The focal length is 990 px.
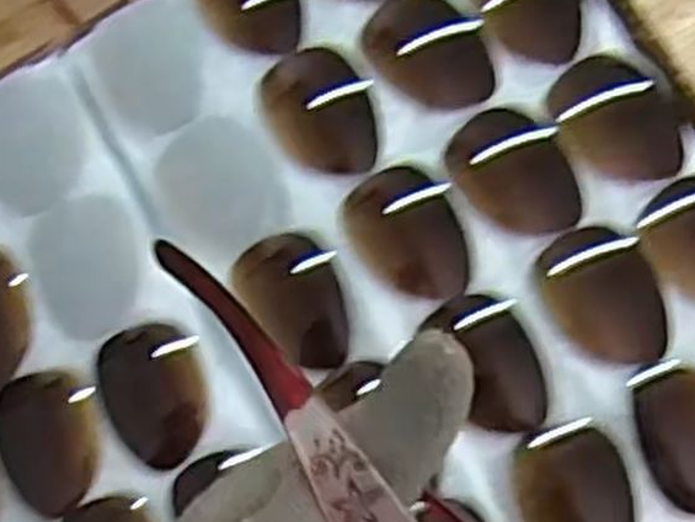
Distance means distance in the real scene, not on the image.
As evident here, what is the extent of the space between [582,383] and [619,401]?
16 mm

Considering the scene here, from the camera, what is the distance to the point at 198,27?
0.440 m

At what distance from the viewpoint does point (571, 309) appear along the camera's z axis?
1.470 ft

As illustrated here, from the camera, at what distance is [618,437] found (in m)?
0.398

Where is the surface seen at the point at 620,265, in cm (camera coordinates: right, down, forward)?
(11.9, 0.3, 44.6)

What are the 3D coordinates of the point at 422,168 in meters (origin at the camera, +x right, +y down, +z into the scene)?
(0.031, -0.039, 0.423)

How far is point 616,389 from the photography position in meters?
0.402

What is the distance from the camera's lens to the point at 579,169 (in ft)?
1.393

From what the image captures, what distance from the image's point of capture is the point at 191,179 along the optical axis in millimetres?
431

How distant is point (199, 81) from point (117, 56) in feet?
0.134

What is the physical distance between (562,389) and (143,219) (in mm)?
190

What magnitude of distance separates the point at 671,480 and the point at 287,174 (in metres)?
0.211

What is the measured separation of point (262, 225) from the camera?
421 millimetres

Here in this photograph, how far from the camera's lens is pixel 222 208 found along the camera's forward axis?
0.426 meters

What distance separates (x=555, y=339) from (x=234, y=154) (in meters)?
0.156

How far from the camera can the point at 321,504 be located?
169 mm

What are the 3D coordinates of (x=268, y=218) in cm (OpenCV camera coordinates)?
(-3.4, -1.8, 42.1)
